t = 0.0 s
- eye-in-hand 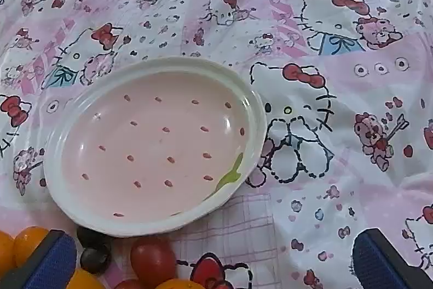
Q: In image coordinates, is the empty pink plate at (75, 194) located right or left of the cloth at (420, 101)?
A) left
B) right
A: A
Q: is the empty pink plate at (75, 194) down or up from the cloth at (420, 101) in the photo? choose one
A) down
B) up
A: A
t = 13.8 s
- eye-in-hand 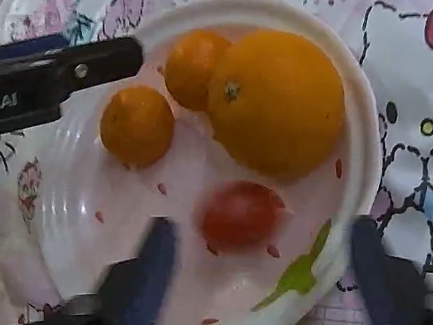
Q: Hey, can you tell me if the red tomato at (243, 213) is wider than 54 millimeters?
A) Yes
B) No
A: B
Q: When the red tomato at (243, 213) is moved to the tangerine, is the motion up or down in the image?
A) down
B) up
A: B
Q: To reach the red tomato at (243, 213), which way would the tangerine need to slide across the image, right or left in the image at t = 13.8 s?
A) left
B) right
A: B
